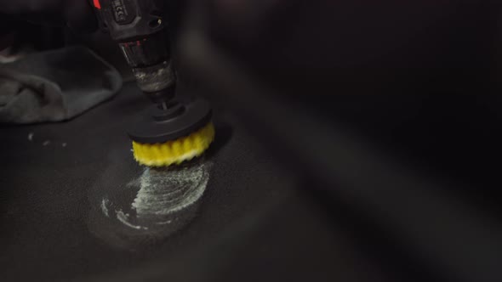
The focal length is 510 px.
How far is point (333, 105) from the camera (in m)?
0.626
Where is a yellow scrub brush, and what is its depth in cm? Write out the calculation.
Position in the image: (173, 133)
Endpoints: (133, 150), (210, 118)
Apparent span = sqrt((210 - 133)^2 + (150 - 118)^2) = 83 px
True span: about 10.0 cm
Distance = focal length * true span / apparent span = 510 * 10.0 / 83 = 61.4 cm
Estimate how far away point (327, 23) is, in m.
0.624
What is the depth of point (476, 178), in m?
0.478
